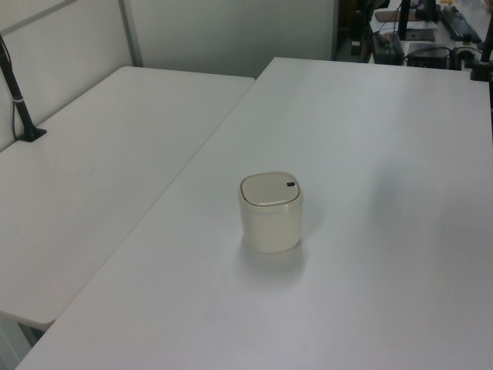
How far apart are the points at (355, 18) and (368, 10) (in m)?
0.053
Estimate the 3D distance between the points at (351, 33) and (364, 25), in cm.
4.0
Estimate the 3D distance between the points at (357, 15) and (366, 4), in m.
0.037
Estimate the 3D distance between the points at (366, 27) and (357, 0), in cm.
5.9
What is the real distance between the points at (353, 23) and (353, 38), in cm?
3.1
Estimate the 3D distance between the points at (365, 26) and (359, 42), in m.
0.034
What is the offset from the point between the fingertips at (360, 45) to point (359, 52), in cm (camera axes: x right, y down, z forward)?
-1.2, 2.8, -4.2
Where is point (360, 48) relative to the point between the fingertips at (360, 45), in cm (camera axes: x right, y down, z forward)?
-1.2, 1.9, -4.8
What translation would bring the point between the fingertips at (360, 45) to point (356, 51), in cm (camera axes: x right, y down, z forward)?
-2.0, 2.5, -4.5
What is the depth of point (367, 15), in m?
1.013
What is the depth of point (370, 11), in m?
1.007
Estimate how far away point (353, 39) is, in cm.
100.5
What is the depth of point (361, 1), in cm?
98.4
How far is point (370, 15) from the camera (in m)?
1.008
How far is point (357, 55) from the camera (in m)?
1.050
